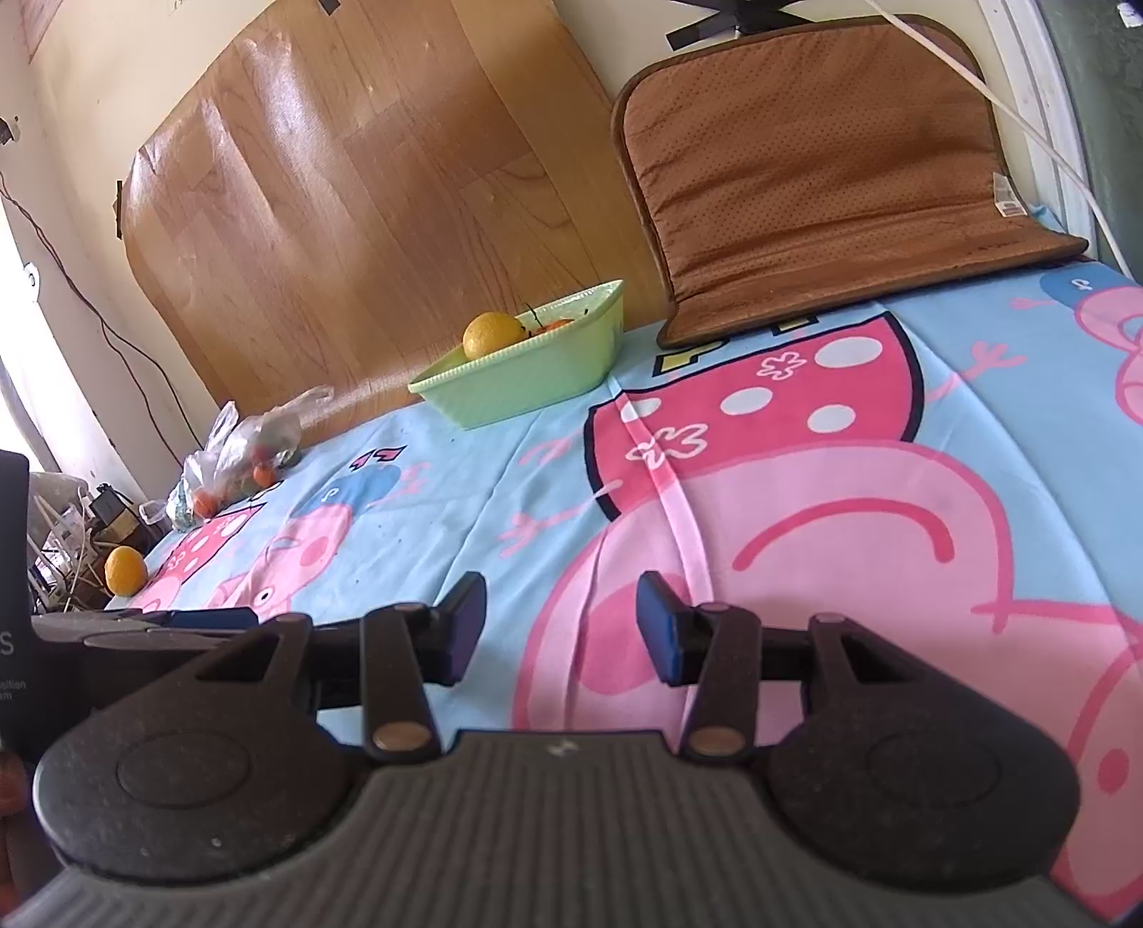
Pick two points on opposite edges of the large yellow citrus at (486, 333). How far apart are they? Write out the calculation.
Actual span ≈ 5.6 cm
Endpoints: (463, 343), (518, 321)
Apparent span = sqrt((518 - 463)^2 + (343 - 321)^2) = 59 px
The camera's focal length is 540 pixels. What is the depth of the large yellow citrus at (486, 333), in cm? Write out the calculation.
Distance = focal length * actual span / apparent span = 540 * 5.6 / 59 = 51.3 cm
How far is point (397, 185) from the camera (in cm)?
49.3
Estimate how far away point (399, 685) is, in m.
0.07
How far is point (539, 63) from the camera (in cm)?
38.8
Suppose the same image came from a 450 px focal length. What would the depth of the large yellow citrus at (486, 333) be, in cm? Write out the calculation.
Distance = focal length * actual span / apparent span = 450 * 5.6 / 59 = 42.7 cm
